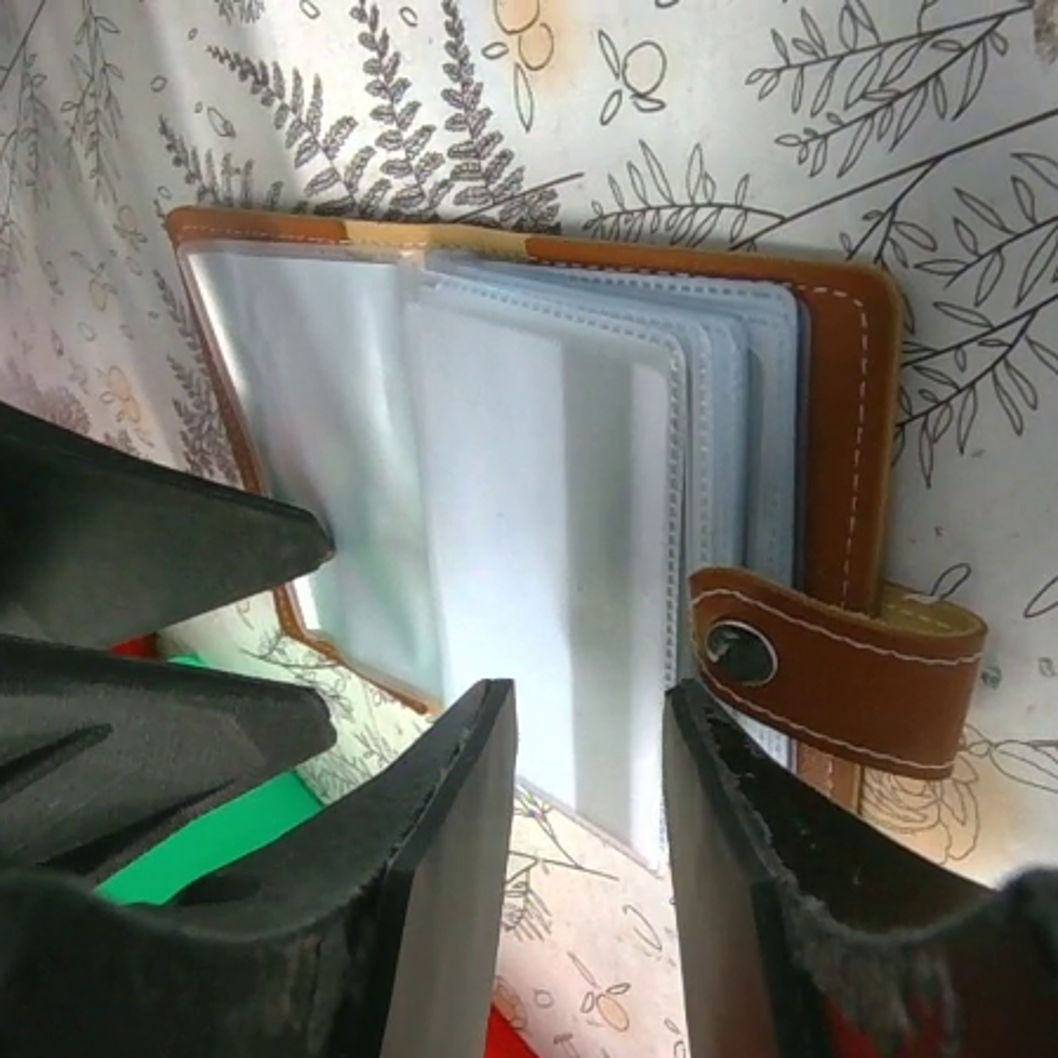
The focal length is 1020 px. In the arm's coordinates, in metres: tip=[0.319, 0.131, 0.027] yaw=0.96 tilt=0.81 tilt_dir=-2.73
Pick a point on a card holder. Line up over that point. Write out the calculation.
Card holder: pixel (397, 335)
Going straight down, the gripper lands at: (631, 673)
Gap right in the picture: about -0.058 m
Gap up in the picture: about 0.041 m
Picture right, in the arm's axes = (cos(yaw), sin(yaw)) = (cos(0.96), sin(0.96)) = (0.574, 0.819)
Picture up, in the arm's axes = (-sin(yaw), cos(yaw)) = (-0.819, 0.574)
Move = gap right * picture right + gap up * picture up = -0.058 * (0.574, 0.819) + 0.041 * (-0.819, 0.574) = (-0.067, -0.024) m
Goal = tip + move = (0.319, 0.131) + (-0.067, -0.024) = (0.252, 0.107) m
Distance to move = sqrt((-0.067)^2 + (-0.024)^2) = 0.071 m
Lined up before moving (within 0.02 m)? 0.071 >= 0.02, so no
